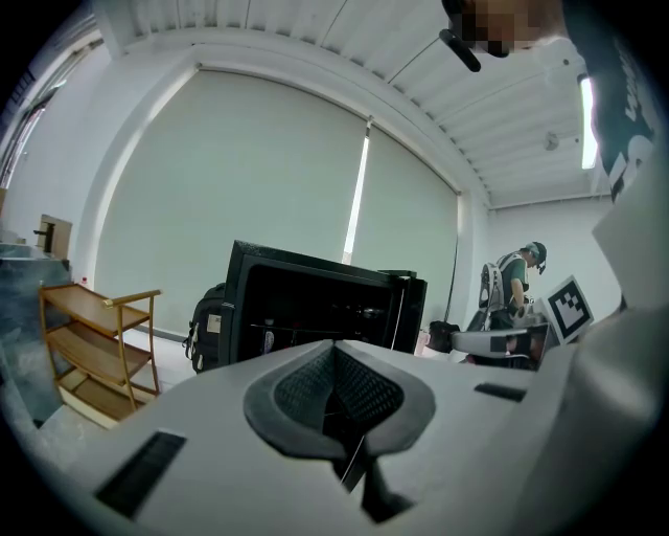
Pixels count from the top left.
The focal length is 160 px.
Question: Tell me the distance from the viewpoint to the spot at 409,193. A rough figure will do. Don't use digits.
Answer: one thousand five hundred five millimetres

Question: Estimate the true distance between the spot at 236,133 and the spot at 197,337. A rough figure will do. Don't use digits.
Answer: one thousand two hundred eighty-two millimetres

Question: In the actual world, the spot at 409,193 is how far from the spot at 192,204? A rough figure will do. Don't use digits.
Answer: one thousand eight hundred sixty-eight millimetres

